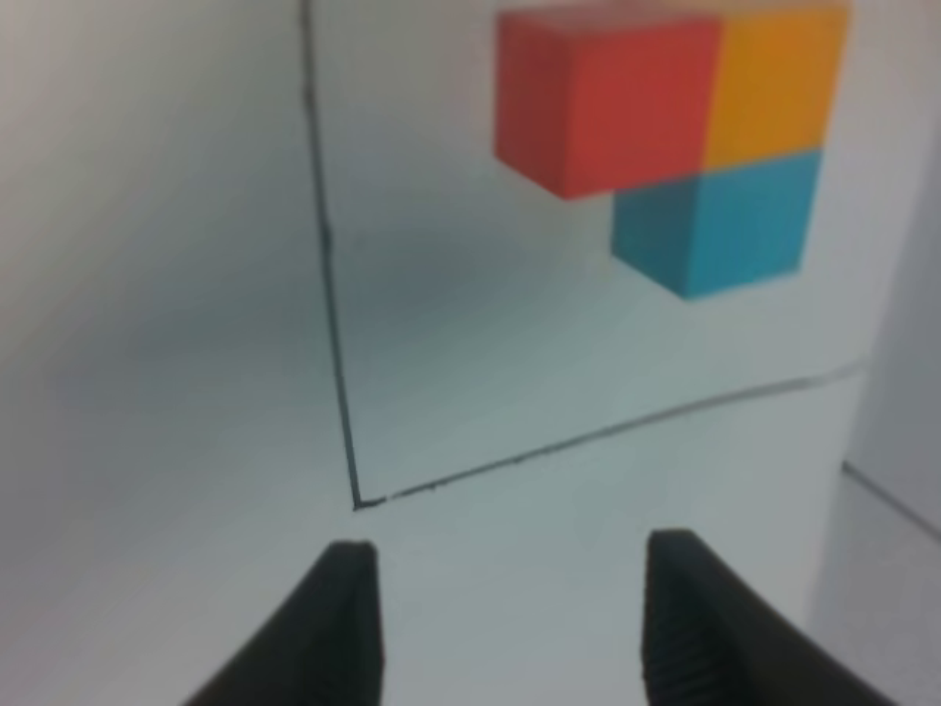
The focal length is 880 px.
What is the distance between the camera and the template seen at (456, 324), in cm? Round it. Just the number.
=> 25
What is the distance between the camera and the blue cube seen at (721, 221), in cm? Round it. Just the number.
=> 24
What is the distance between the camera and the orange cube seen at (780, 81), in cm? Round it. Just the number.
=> 23
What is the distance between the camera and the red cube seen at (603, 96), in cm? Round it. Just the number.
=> 21
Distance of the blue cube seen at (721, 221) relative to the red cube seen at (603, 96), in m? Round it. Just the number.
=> 0.06
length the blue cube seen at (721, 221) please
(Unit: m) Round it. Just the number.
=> 0.06
